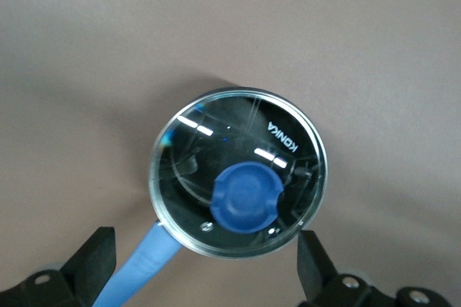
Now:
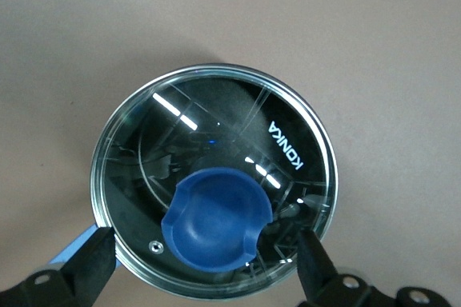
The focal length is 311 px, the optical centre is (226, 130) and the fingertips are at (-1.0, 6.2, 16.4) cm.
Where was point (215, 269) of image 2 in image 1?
[252, 230]
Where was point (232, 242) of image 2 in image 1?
[259, 210]
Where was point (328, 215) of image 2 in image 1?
[324, 179]
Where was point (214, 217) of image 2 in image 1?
[244, 196]
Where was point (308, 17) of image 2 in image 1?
[280, 32]
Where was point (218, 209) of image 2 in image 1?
[246, 190]
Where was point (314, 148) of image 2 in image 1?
[304, 133]
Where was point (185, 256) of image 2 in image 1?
[230, 225]
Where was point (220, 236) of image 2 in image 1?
[251, 207]
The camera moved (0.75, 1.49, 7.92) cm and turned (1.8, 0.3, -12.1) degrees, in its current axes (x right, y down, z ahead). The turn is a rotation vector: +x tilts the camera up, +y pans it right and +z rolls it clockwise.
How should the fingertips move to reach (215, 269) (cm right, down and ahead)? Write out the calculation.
Same point in image 1: (252, 230)
Lens distortion: small
Without the rotation = (252, 230) rotated by (-1.8, -0.3, 12.1) degrees = (228, 244)
Parallax in y = 244 − 269 = -25 px
Pixels from centre = 244 − 130 = 114 px
Depth = (focal length × move down − pixels from centre × move ahead) ÷ parallax = (311 × 1.49 − 114 × 7.92) ÷ (-25) = (463.39 − 902.88) ÷ (-25) = -439.49 ÷ (-25) = 17.6 cm
Right of the camera = (x − centre x) × depth ÷ focal length = (215 − 226) × 17.6 ÷ 311 = -0.6 cm
Down from the camera = (y − centre y) × depth ÷ focal length = (269 − 130) × 17.6 ÷ 311 = 7.9 cm
Offset = (right, down, depth) − fingertips = (-0.6, 7.9, 17.6) − (-1.0, 6.2, 16.4) = (0.4, 1.7, 1.2) cm
Between the fingers? no
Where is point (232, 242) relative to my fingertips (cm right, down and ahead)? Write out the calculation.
Same point in image 1: (259, 210)
Lens distortion: small
Without the rotation = (259, 210) rotated by (-1.8, -0.3, 12.1) degrees = (239, 225)
Parallax in y = 225 − 242 = -17 px
Pixels from centre = 225 − 130 = 95 px
Depth = (focal length × move down − pixels from centre × move ahead) ÷ parallax = (311 × 1.49 − 95 × 7.92) ÷ (-17) = (463.39 − 752.4) ÷ (-17) = -289.01 ÷ (-17) = 17.0 cm
Right of the camera = (x − centre x) × depth ÷ focal length = (232 − 226) × 17.0 ÷ 311 = 0.3 cm
Down from the camera = (y − centre y) × depth ÷ focal length = (242 − 130) × 17.0 ÷ 311 = 6.1 cm
Offset = (right, down, depth) − fingertips = (0.3, 6.1, 17.0) − (-1.0, 6.2, 16.4) = (1.3, -0.1, 0.6) cm
Between the fingers? maybe
